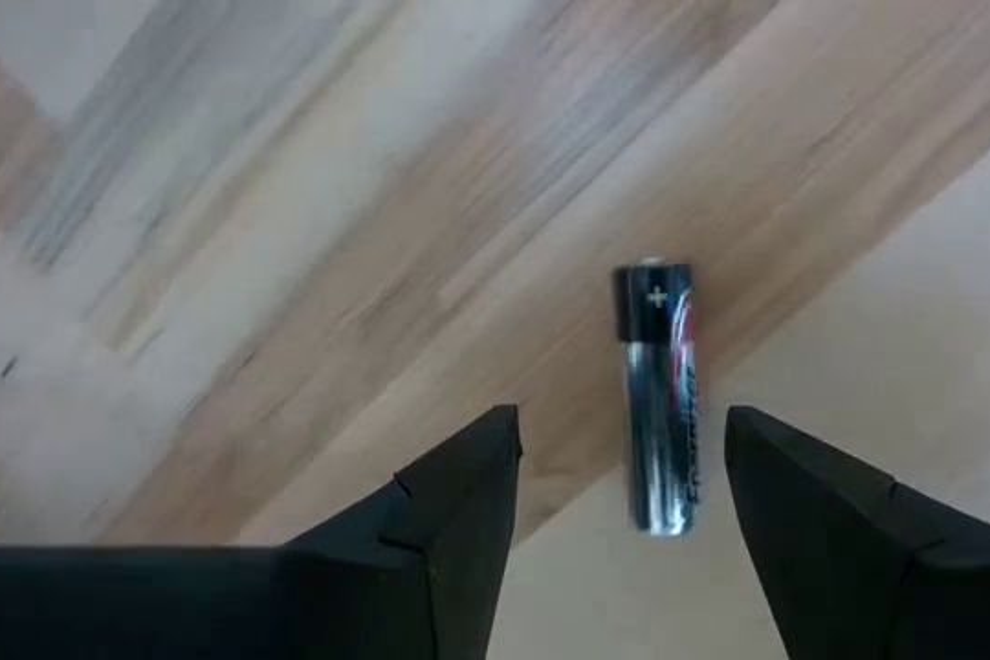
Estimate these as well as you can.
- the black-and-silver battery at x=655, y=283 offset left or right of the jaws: Right by 5 millimeters
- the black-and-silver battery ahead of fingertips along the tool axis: 5 millimeters
